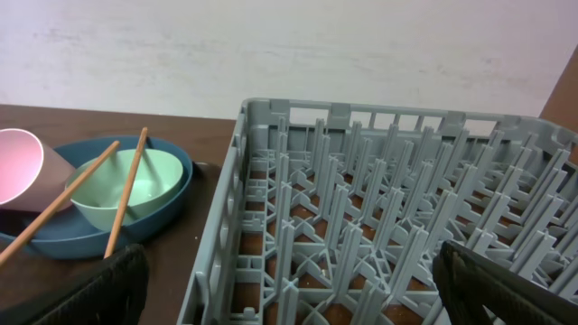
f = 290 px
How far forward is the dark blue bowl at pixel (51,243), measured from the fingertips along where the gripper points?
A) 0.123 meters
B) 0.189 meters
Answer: A
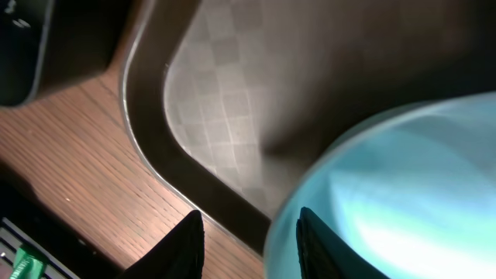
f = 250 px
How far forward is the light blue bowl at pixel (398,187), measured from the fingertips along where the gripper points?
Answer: 0.015 meters
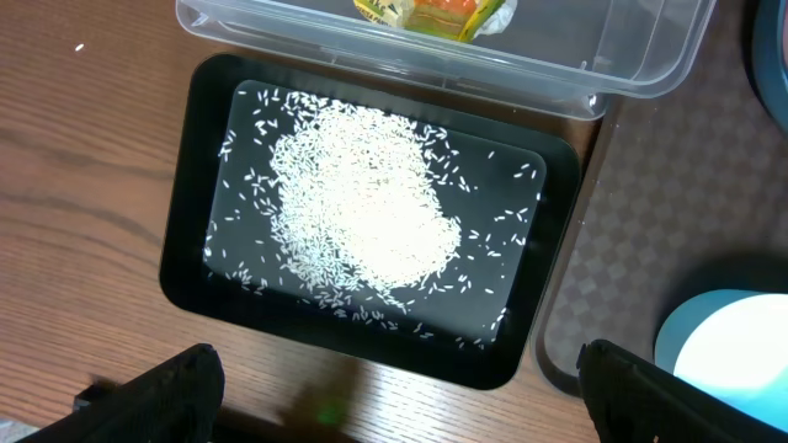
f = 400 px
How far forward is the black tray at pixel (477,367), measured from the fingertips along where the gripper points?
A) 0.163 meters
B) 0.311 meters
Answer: A
